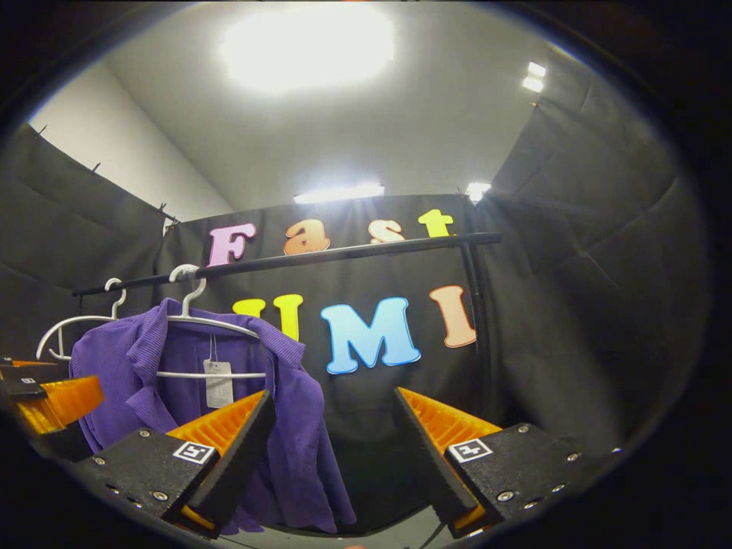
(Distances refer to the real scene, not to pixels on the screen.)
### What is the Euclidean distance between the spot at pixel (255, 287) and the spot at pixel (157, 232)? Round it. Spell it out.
thirty-two inches

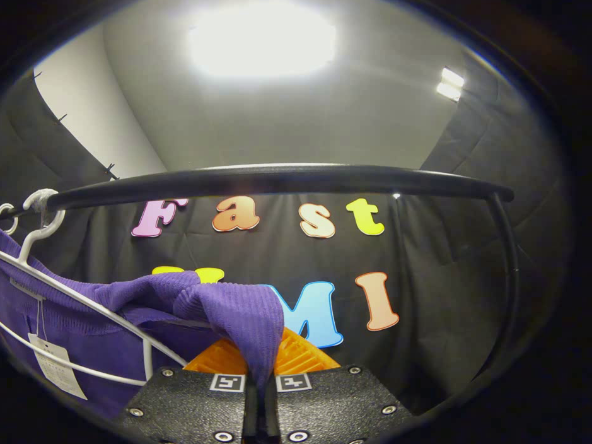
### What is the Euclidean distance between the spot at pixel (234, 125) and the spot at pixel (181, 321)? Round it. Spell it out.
ninety inches

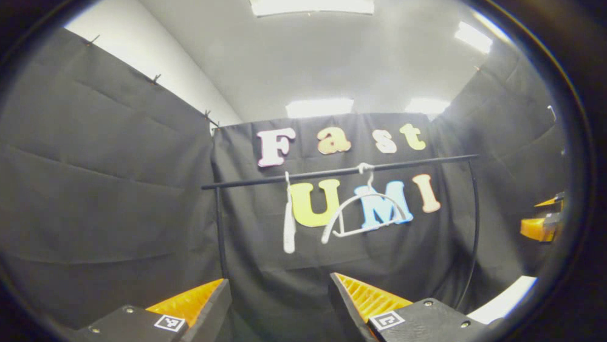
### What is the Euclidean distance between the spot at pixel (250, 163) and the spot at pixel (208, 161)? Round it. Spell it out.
twelve inches

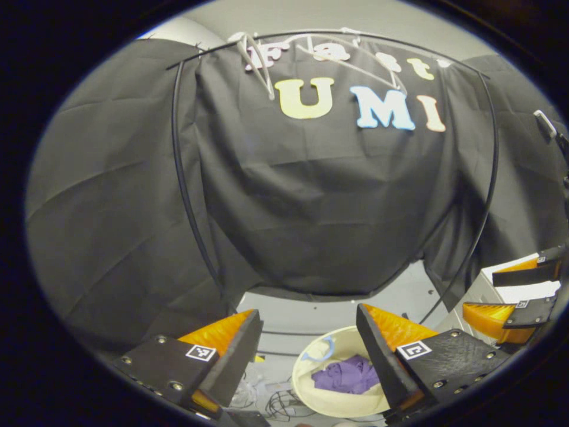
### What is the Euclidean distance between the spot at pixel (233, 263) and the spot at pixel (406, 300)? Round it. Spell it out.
forty-three inches

